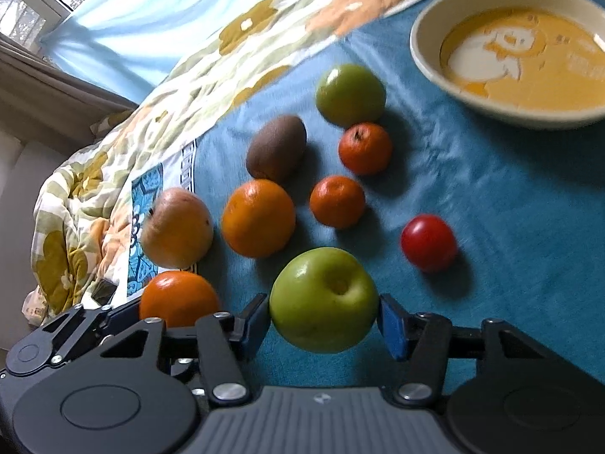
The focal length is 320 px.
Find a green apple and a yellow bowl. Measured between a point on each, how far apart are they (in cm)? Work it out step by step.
Green apple: pixel (322, 298), depth ≈ 12.2 cm
Yellow bowl: pixel (449, 10), depth ≈ 23.6 cm
Offset across the image ≈ 26.8 cm
Depth offset = 23.6 − 12.2 = 11.4 cm
Distance = √(offset across the image² + depth offset²) = √(26.8² + 11.4²) = 29.1 cm
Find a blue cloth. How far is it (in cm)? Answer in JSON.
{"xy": [550, 214], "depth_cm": 15.5}
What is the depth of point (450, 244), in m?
0.167
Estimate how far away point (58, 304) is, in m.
0.764
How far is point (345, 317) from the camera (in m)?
0.121
